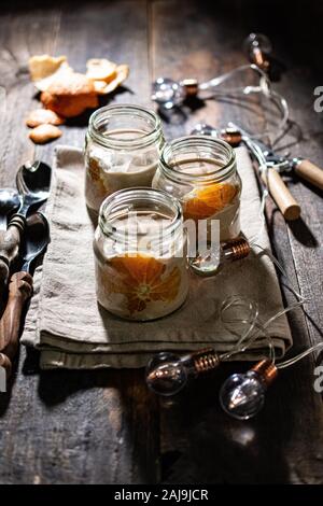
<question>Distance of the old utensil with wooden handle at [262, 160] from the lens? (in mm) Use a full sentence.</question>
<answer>The old utensil with wooden handle at [262, 160] lies at roughly 1024 mm from the camera.</answer>
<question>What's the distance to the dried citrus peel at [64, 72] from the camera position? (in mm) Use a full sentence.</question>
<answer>The range from the camera to the dried citrus peel at [64, 72] is 1166 mm.</answer>
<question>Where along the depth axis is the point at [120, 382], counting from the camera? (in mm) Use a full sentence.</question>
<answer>As far as I can tell, the point at [120, 382] is 815 mm from the camera.</answer>
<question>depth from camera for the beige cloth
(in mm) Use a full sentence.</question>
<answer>In camera coordinates, the beige cloth has a depth of 831 mm.</answer>
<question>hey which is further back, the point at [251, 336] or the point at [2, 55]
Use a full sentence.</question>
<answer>Of the point at [251, 336] and the point at [2, 55], the more distant from the viewpoint is the point at [2, 55].</answer>
